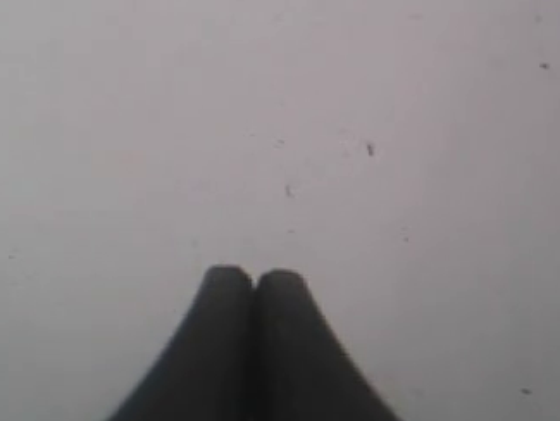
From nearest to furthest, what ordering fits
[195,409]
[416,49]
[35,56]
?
1. [195,409]
2. [35,56]
3. [416,49]

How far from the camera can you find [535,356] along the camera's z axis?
341 millimetres

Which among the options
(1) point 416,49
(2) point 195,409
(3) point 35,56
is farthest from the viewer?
(1) point 416,49

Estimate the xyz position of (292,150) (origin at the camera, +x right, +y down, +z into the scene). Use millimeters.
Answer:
(5, -22, 317)

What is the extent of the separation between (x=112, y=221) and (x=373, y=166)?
3.90 inches

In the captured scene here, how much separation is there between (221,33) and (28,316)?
0.12 meters

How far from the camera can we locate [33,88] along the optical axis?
297mm

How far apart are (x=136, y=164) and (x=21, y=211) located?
1.70 inches

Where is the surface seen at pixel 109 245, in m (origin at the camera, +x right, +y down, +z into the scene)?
(-0.061, 0.013, 0.306)

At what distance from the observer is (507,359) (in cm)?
33.9

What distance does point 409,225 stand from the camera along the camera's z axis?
0.33 meters

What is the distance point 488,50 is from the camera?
32.9 cm

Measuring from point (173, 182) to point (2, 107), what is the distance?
66 millimetres

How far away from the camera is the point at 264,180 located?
31.5cm

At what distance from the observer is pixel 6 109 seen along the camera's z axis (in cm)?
29.6

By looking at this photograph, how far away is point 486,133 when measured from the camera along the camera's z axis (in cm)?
33.1

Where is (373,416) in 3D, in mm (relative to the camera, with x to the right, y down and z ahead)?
(9, 20, 85)

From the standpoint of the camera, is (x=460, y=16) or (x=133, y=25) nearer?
(x=133, y=25)

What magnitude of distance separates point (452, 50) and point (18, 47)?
0.534ft

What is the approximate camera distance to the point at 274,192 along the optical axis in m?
0.32

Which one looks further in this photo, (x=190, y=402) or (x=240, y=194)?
(x=240, y=194)

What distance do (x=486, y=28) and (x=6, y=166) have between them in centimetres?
18.8

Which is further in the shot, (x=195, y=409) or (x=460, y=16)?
(x=460, y=16)
